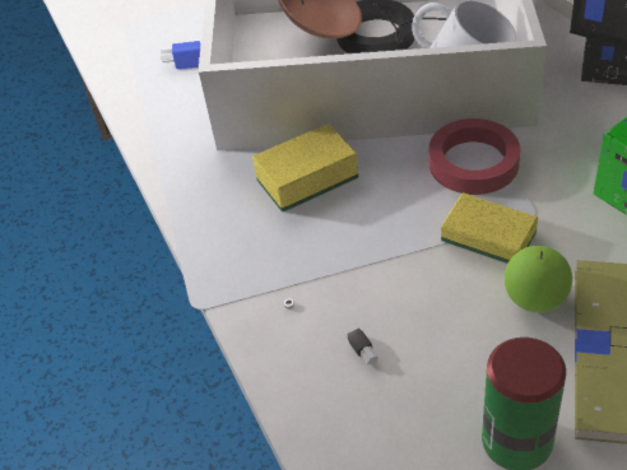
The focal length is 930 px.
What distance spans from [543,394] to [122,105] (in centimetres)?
73.1

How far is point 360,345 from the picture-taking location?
923 millimetres

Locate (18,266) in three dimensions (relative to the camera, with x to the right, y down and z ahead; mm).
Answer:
(-667, 73, 2167)

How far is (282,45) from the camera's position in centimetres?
129.5

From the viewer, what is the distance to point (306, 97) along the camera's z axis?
1102 mm

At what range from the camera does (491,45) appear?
1.06m

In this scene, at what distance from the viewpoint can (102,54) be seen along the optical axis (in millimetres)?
1325

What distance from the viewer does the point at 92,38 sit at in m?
1.35

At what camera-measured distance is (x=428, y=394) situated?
0.89 metres

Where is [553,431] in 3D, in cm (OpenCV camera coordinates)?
(21.0, 17.2, 79.2)

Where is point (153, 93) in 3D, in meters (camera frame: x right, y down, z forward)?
(-0.210, -0.187, 1.251)

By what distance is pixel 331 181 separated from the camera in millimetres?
1084

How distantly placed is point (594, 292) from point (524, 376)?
22.3 centimetres

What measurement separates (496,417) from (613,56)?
580mm

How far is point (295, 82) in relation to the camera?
1086 mm
